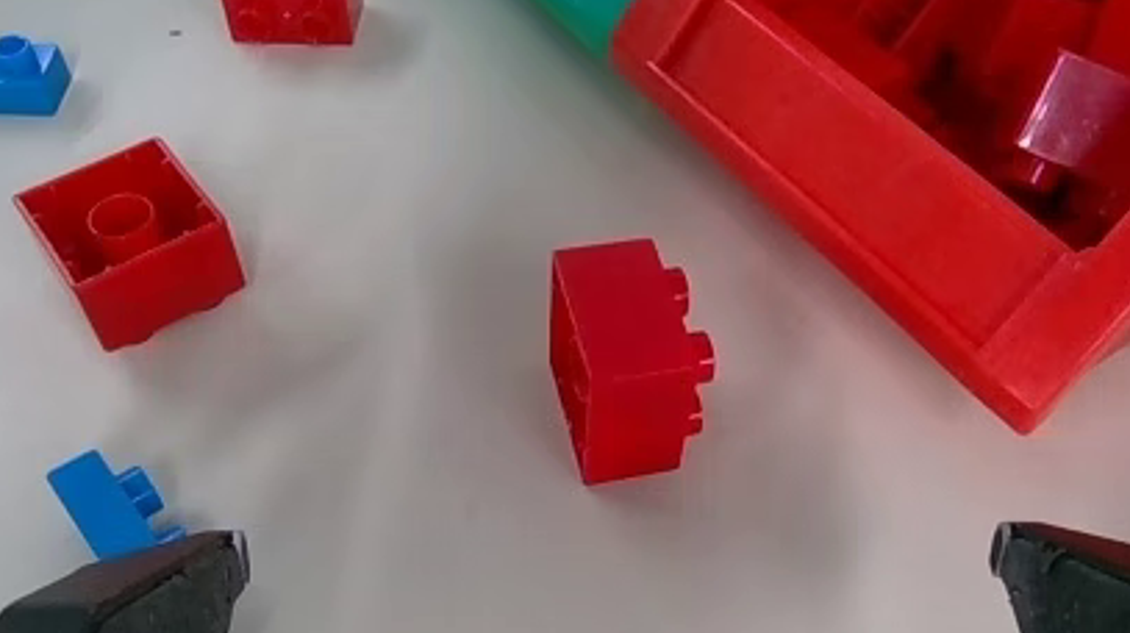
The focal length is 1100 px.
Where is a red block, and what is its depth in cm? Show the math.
Pixel: (131, 231)
Edge pixels: (97, 165), (176, 321)
Size in pixels = √((176 - 97)² + (321 - 165)²) = 175 px
Actual size ≈ 3.4 cm
Depth = focal length · actual size / size in pixels = 1100 · 3.4 / 175 = 21.4 cm
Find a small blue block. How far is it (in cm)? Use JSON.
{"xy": [9, 73], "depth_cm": 25.4}
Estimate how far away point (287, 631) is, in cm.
19.2
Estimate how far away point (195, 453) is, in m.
0.212
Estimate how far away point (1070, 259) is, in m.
0.180
